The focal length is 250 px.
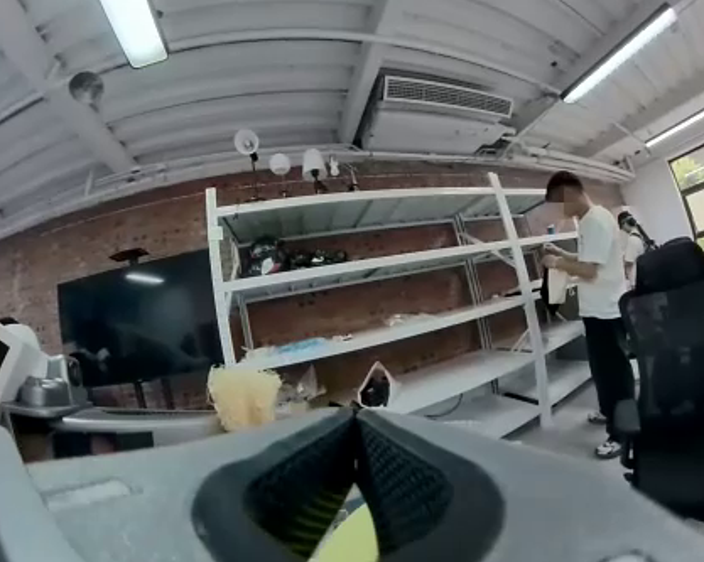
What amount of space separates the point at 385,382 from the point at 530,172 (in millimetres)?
3327

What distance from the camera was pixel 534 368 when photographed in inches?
89.37

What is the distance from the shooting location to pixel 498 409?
5.744ft

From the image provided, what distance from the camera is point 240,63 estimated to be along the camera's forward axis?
134.5cm

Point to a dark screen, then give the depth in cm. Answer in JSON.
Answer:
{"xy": [137, 314], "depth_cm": 128.0}

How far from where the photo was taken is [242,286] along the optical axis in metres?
1.26

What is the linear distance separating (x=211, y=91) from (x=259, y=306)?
65.87 inches

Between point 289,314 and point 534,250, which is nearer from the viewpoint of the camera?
point 289,314

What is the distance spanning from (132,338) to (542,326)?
345.0 centimetres

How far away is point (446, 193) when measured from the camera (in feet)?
5.40

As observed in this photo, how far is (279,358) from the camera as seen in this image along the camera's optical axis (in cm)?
123.8

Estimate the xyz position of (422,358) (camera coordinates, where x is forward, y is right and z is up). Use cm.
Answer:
(210.0, 60.9, -66.7)

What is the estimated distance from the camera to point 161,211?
1840 mm

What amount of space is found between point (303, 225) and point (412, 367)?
145.3 centimetres

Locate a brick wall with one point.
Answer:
[108,238]

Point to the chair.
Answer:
[684,367]

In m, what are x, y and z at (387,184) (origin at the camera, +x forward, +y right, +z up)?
(2.318, 0.334, 0.908)

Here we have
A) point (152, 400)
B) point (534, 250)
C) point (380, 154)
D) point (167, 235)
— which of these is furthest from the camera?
point (534, 250)

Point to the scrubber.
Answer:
[245, 395]

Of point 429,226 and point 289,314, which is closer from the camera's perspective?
point 289,314

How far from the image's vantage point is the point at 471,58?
1.36 m
